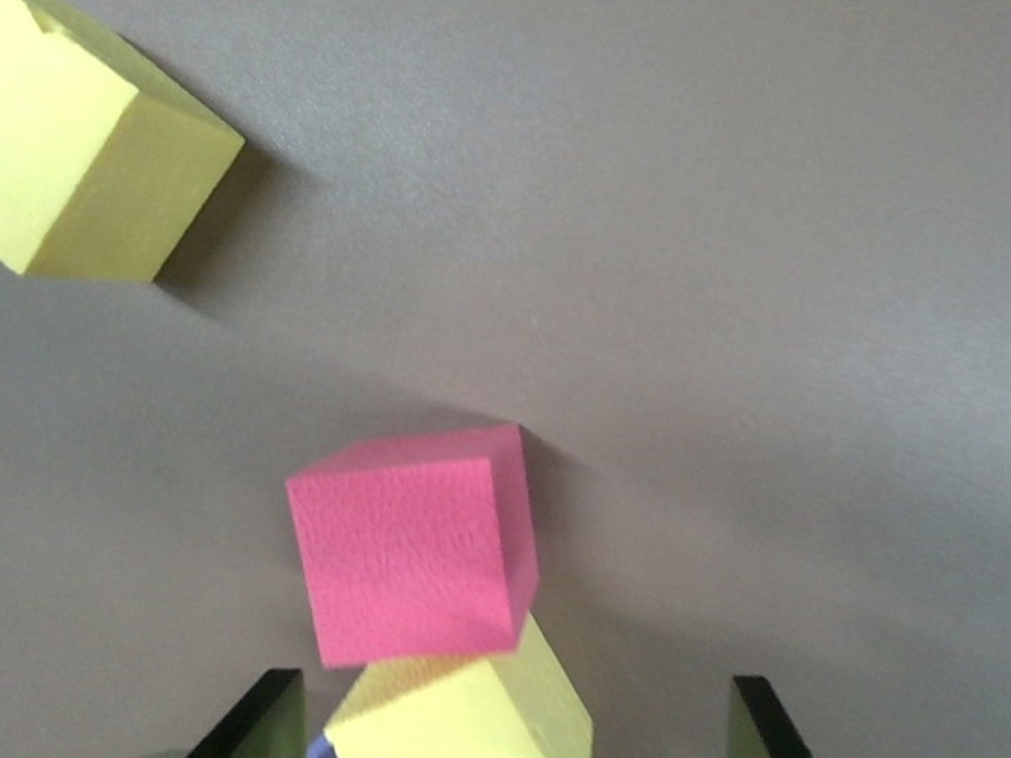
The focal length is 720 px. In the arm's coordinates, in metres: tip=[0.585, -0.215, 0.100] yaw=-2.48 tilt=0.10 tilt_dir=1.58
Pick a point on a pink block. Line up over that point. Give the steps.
Pink block: pixel (415, 526)
Spot straight below the gripper: (552, 561)
Gap right in the picture ≈ -0.034 m
Gap up in the picture ≈ 0.031 m
Picture right, in the arm's axes = (cos(yaw), sin(yaw)) = (cos(-2.48), sin(-2.48)) = (-0.789, -0.614)
Picture up, in the arm's axes = (-sin(yaw), cos(yaw)) = (0.614, -0.789)
Move = gap right * picture right + gap up * picture up = -0.034 * (-0.789, -0.614) + 0.031 * (0.614, -0.789) = (0.046, -0.004) m
Goal = tip + move = (0.585, -0.215) + (0.046, -0.004) = (0.631, -0.219) m
Distance to move = sqrt(0.046^2 + (-0.004)^2) = 0.046 m
Lined up before the move (within 0.02 m)? 0.046 >= 0.02, so no
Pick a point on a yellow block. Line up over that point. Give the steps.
Yellow block: pixel (93, 158)
Spot straight below the gripper: (552, 561)
Gap right in the picture ≈ -0.118 m
Gap up in the picture ≈ 0.135 m
Picture right, in the arm's axes = (cos(yaw), sin(yaw)) = (cos(-2.48), sin(-2.48)) = (-0.789, -0.614)
Picture up, in the arm's axes = (-sin(yaw), cos(yaw)) = (0.614, -0.789)
Move = gap right * picture right + gap up * picture up = -0.118 * (-0.789, -0.614) + 0.135 * (0.614, -0.789) = (0.176, -0.034) m
Goal = tip + move = (0.585, -0.215) + (0.176, -0.034) = (0.761, -0.249) m
Distance to move = sqrt(0.176^2 + (-0.034)^2) = 0.179 m
Lined up before the move (within 0.02 m)? 0.179 >= 0.02, so no
